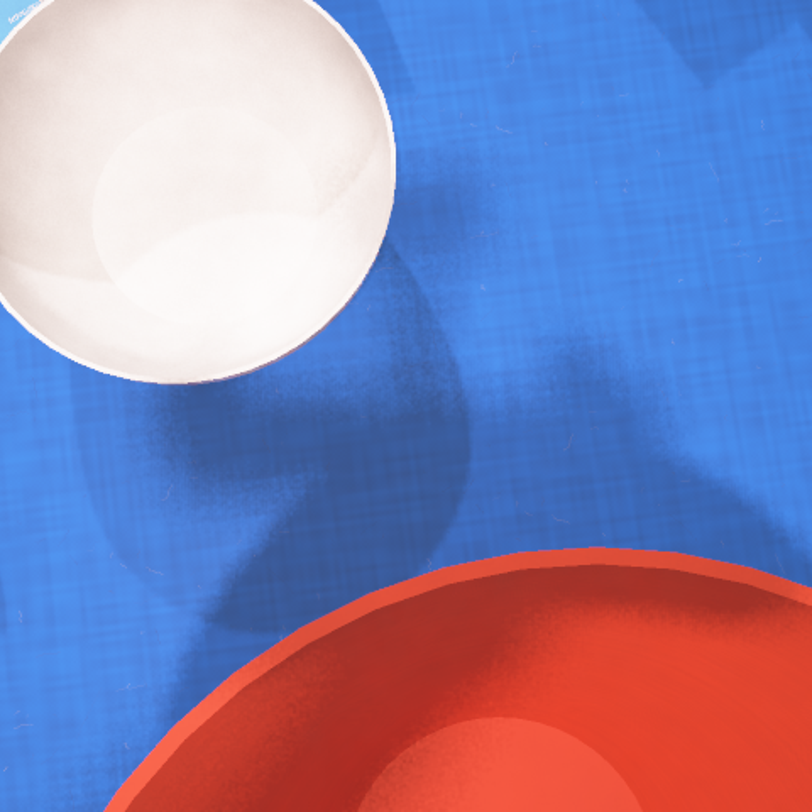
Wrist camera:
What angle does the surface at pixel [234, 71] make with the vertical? 43°
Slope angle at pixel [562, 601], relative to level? 65°
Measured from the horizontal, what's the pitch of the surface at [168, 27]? 62°
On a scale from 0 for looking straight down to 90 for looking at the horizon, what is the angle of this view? 6°
